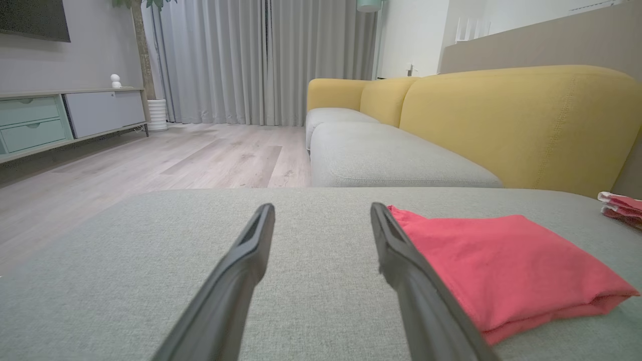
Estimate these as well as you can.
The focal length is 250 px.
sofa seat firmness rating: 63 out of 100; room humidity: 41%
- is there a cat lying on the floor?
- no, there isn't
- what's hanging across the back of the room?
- those are long grey curtains.
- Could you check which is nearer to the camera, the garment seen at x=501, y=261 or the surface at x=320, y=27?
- The garment seen at x=501, y=261
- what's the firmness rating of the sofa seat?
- 63 out of 100
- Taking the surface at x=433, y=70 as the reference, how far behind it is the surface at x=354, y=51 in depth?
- ~1.53 m
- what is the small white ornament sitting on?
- the low cabinet on the left
